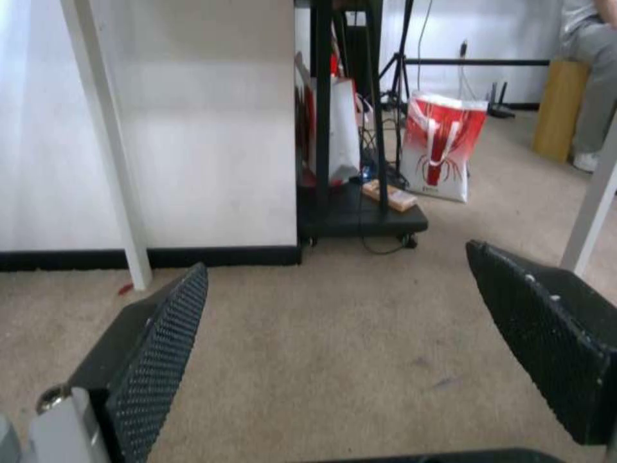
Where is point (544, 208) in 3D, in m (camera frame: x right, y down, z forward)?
(0.947, -0.092, 1.267)

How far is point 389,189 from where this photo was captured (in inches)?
43.36

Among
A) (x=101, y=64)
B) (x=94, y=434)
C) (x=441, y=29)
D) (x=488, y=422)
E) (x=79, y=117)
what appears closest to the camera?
(x=94, y=434)

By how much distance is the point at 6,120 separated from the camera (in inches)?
29.68

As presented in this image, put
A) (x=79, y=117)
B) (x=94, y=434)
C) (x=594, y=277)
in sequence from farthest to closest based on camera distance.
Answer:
(x=594, y=277)
(x=79, y=117)
(x=94, y=434)

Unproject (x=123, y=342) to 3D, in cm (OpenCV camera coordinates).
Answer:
(-4.5, 1.9, 7.4)

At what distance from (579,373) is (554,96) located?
2.166 meters

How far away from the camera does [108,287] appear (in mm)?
847

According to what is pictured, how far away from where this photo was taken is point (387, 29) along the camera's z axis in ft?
8.456

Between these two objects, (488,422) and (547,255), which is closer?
(488,422)

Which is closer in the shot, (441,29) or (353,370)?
(353,370)

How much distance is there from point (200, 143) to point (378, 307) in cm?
55.3

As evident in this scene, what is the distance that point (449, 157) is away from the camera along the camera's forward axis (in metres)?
1.230

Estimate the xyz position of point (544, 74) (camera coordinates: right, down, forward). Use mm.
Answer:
(2041, -1080, 2722)

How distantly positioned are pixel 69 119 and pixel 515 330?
970 mm

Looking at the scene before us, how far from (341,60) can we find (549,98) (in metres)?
1.463

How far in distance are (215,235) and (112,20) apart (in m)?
0.449

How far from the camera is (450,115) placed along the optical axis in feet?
3.961

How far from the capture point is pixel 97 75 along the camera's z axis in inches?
25.37

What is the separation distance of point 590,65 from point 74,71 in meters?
2.129

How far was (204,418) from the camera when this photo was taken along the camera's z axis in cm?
56.7

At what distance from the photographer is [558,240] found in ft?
3.506

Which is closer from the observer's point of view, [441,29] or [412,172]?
[412,172]
